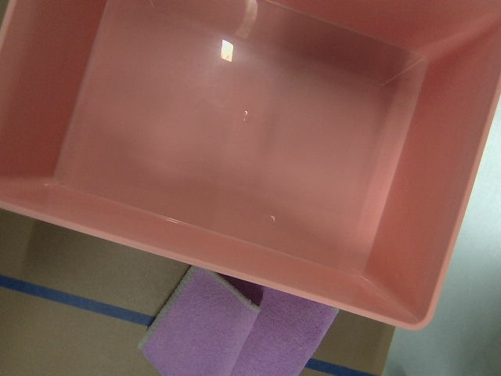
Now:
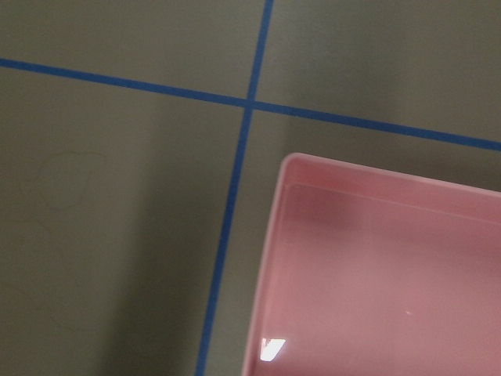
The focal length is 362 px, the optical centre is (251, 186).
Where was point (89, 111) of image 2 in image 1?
out of view
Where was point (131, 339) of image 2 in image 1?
out of view
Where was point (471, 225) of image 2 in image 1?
[335, 30]
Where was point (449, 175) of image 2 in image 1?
out of view
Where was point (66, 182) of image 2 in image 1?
out of view
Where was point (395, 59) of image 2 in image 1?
out of view
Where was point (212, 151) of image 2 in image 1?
out of view
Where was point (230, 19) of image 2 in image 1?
out of view
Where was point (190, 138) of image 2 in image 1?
out of view
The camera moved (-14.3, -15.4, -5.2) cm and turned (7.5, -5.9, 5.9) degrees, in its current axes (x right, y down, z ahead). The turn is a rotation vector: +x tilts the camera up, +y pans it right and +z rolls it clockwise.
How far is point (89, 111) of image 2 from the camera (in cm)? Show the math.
Same point in image 1: out of view, so can't triangulate
Depth: about 43.6 cm
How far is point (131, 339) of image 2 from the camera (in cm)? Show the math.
Same point in image 1: out of view, so can't triangulate
Depth: about 40.3 cm
